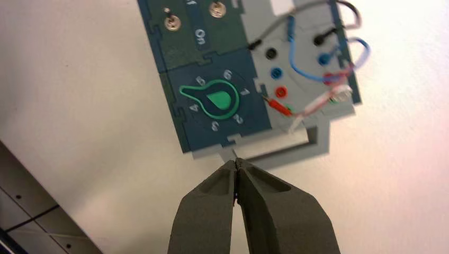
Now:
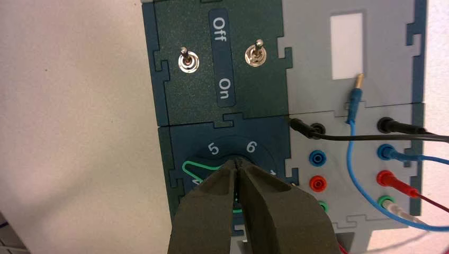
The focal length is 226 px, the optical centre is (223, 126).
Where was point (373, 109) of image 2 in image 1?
[307, 31]
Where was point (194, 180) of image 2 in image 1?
[190, 106]
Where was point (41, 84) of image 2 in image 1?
[64, 77]
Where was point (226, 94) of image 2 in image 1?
[203, 40]
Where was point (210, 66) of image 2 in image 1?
[188, 23]
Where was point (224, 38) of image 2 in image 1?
[194, 2]
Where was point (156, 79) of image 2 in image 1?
[152, 40]
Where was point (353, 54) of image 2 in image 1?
out of view
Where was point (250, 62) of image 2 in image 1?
[214, 14]
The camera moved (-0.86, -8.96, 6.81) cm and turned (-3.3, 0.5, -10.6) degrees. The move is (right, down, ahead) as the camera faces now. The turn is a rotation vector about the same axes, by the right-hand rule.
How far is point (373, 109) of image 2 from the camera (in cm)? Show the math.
Match in image 1: (307, 31)
Lens distortion: small
Without the rotation = (307, 31) rotated by (3.3, -0.5, 10.6) degrees = (324, 33)
Shift in y = 33 - 109 = -76 px
Pixels from centre = 33 - 126 = -93 px
Depth = (focal length × move down - pixels from centre × move ahead) / shift = (226 × (-8.96) - (-93) × 6.81) / (-76) = (-2024.96 - (-633.33)) / (-76) = -1391.63 / (-76) = 18.3 cm
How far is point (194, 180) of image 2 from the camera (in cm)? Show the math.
Match in image 1: (190, 106)
Lens distortion: small
Without the rotation = (190, 106) rotated by (3.3, -0.5, 10.6) degrees = (193, 87)
Shift in y = 87 - 180 = -93 px
Pixels from centre = 87 - 126 = -39 px
Depth = (focal length × move down - pixels from centre × move ahead) / shift = (226 × (-8.96) - (-39) × 6.81) / (-93) = (-2024.96 - (-265.59)) / (-93) = -1759.37 / (-93) = 18.9 cm
